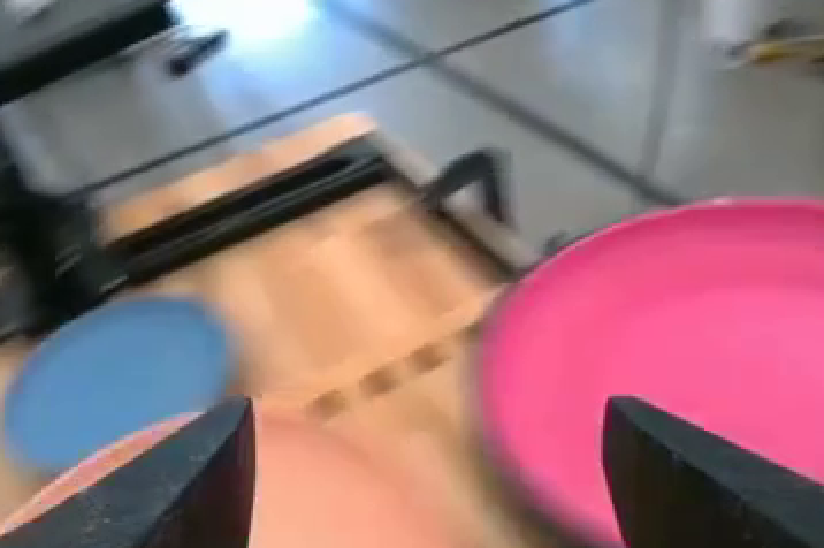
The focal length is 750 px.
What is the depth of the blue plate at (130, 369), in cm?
60.8
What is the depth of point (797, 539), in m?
0.066
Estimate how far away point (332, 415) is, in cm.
58.7
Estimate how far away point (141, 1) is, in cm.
107.3
